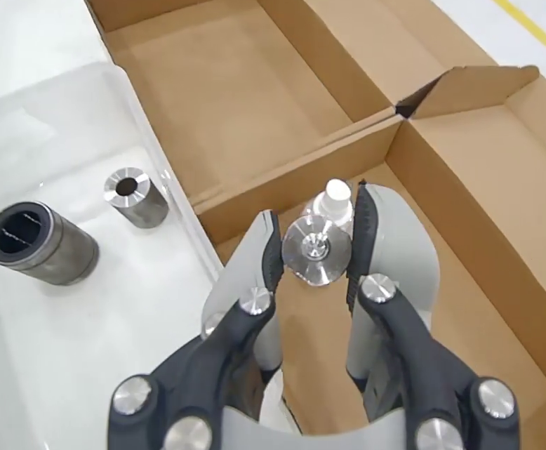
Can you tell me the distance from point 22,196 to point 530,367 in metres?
0.512

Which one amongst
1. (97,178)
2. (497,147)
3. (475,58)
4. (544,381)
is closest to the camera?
(544,381)

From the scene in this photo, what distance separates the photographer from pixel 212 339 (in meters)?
0.083

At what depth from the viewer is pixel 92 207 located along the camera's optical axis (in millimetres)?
353

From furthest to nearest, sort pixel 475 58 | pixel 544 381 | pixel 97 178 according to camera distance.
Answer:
pixel 475 58 → pixel 97 178 → pixel 544 381

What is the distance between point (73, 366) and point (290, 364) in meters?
0.177

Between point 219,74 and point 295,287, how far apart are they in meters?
0.270

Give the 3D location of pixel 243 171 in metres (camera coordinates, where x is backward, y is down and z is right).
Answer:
(-0.357, -0.055, -0.032)

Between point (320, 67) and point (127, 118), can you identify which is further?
point (320, 67)

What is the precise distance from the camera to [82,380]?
11.65 inches

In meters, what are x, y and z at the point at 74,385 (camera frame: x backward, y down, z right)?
(-0.295, 0.129, -0.159)

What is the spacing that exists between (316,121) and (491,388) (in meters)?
0.349

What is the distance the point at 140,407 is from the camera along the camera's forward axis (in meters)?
0.074

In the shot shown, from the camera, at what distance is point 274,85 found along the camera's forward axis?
0.399m

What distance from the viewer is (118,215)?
0.349 m

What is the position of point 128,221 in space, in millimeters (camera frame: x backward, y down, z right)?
(-346, -4, -139)

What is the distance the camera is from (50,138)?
1.074 ft

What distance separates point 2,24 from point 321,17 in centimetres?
41.8

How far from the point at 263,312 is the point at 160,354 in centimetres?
24.7

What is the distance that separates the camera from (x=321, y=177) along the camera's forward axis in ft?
1.040

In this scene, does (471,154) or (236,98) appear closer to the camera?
(471,154)

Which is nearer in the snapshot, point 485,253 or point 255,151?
point 485,253

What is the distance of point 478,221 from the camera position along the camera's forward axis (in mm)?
270
